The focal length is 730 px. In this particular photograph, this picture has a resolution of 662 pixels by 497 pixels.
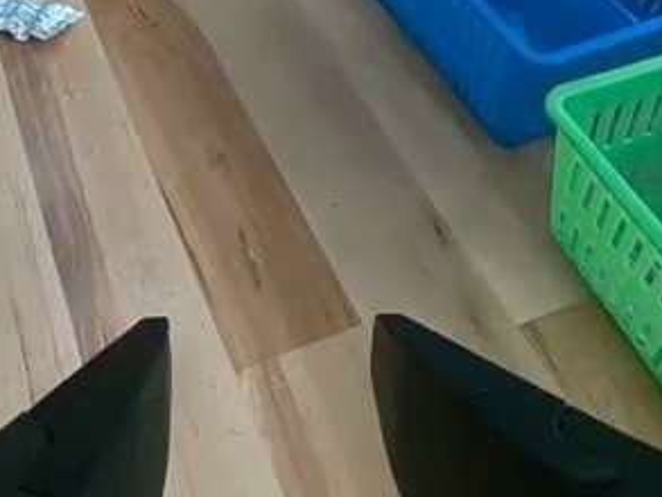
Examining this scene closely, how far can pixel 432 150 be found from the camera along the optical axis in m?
0.283

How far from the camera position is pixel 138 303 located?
0.240m

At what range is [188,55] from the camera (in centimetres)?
30.7

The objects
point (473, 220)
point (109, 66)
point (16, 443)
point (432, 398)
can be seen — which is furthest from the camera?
point (109, 66)

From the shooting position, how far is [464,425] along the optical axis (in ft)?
0.262

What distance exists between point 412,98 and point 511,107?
0.048 meters

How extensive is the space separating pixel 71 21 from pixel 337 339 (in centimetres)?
19.5

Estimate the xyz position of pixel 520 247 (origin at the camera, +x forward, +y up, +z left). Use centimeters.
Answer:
(26.0, 0.1, -6.2)

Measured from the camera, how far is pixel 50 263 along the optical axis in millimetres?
247

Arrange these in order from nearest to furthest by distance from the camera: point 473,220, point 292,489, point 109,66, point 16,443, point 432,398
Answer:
point 16,443 < point 432,398 < point 292,489 < point 473,220 < point 109,66

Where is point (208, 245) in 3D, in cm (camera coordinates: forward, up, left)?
(25.5, 0.1, 4.3)

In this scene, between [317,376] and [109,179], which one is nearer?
[317,376]

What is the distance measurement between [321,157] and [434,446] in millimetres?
200

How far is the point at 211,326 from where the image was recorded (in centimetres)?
23.8

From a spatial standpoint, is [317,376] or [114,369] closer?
[114,369]

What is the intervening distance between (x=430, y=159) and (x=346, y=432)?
110mm

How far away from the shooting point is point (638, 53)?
9.47 inches

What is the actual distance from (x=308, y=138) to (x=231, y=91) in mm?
41

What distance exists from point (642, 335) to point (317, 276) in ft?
0.319

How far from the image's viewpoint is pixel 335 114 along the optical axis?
0.292 metres

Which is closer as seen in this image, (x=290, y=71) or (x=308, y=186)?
(x=308, y=186)

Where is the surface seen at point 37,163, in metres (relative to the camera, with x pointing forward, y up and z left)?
(0.272, 0.033, 0.114)

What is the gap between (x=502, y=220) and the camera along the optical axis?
0.266m
